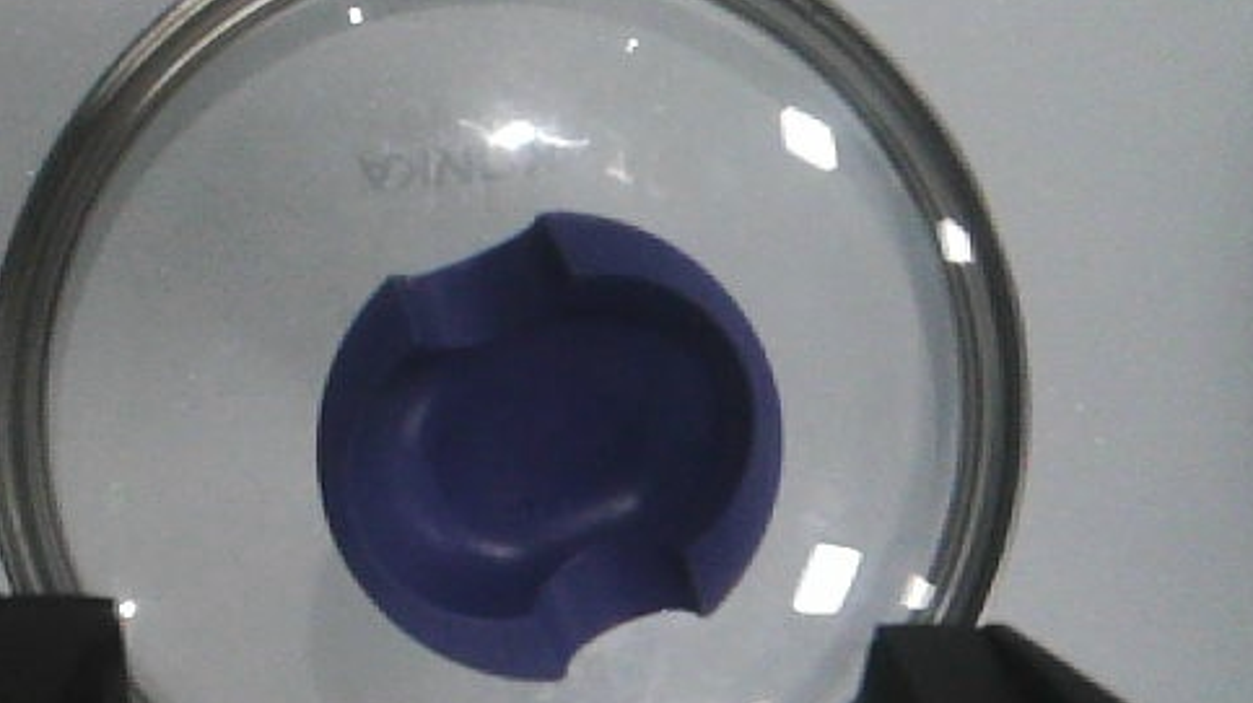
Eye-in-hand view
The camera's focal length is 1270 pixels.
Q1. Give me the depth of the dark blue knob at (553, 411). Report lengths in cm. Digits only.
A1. 17.2

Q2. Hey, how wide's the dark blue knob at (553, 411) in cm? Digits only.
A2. 6.2

